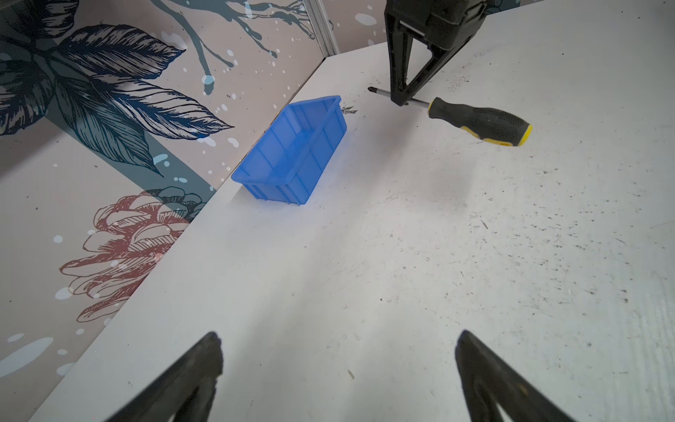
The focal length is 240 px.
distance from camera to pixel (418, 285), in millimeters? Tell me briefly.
The range from the camera to pixel (418, 285) is 237 millimeters.
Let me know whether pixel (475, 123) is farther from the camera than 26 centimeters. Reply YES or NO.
NO
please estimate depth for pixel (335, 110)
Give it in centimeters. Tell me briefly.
Pixel (335, 110) lies at roughly 40.5 centimeters from the camera.
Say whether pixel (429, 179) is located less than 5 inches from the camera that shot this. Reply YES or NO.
NO
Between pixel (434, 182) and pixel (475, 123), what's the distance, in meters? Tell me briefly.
The Euclidean distance from pixel (434, 182) to pixel (475, 123) measures 0.103 meters.
